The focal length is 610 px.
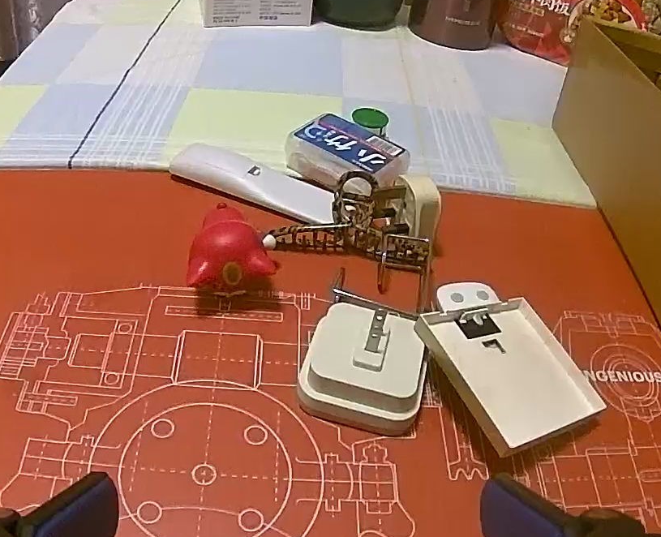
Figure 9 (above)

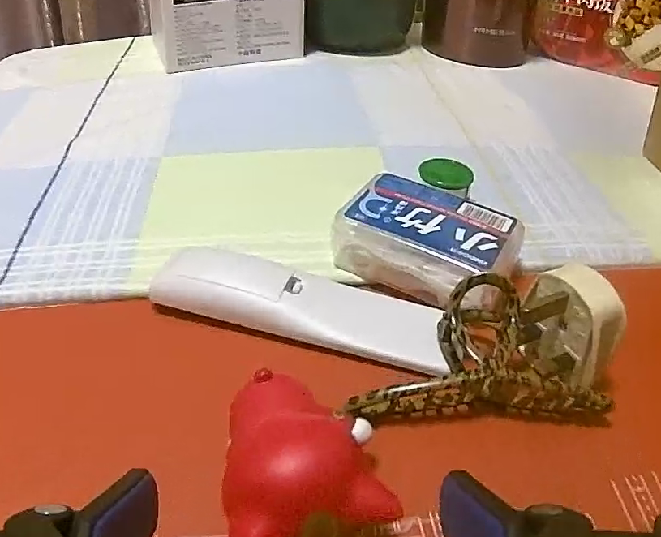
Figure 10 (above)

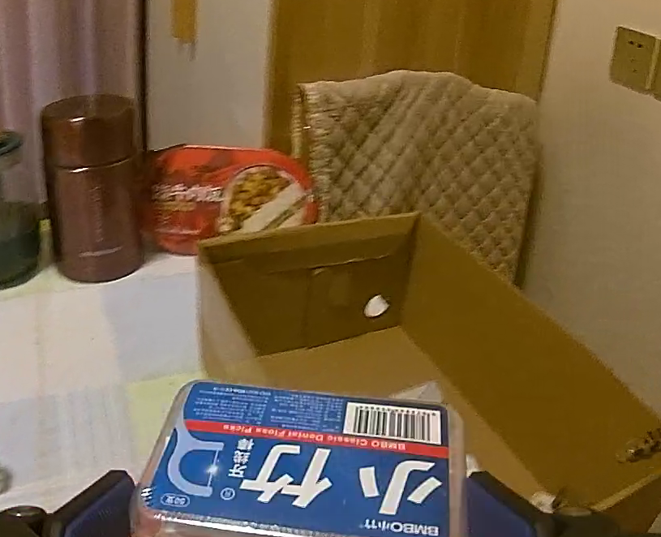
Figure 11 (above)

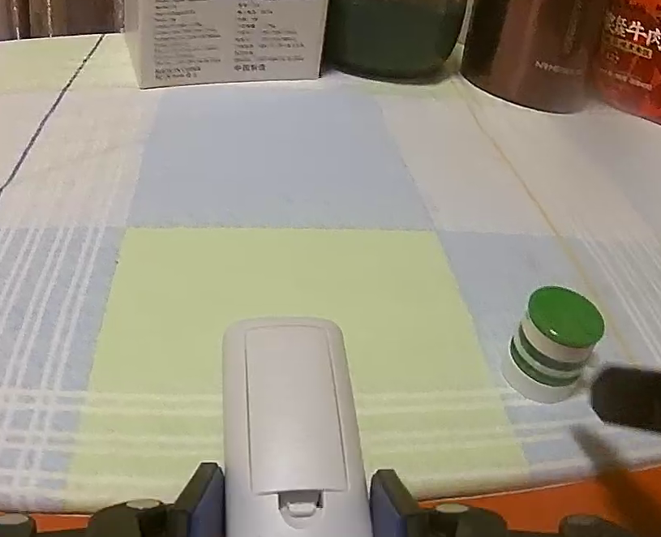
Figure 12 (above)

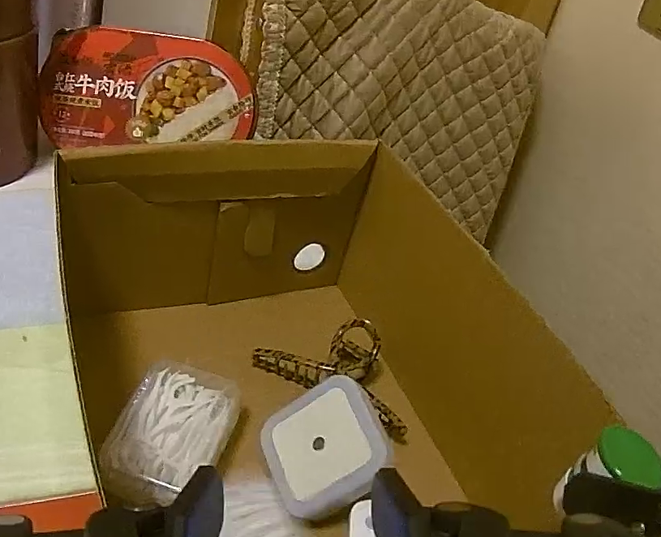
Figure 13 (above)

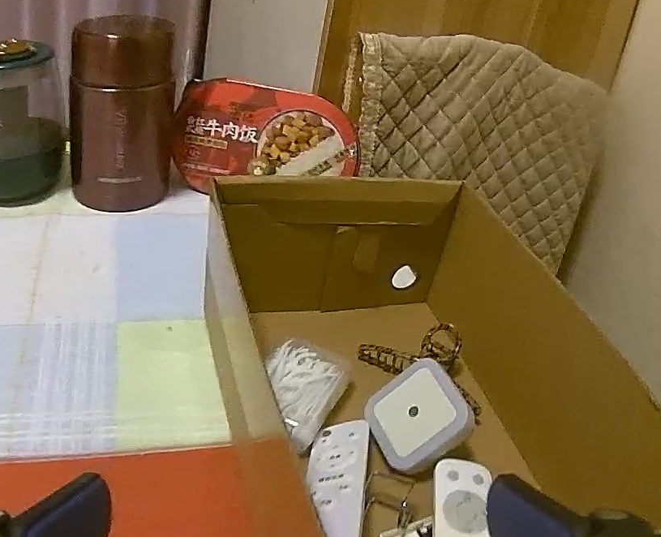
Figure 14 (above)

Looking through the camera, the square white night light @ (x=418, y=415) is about 393 mm away.
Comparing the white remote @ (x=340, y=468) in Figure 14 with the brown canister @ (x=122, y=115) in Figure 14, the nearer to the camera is the white remote.
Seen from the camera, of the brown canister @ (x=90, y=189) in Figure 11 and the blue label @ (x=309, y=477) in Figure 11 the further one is the brown canister.
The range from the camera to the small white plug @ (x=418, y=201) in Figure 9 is 389 mm.
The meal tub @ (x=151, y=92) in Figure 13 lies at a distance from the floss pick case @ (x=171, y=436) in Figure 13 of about 335 mm.
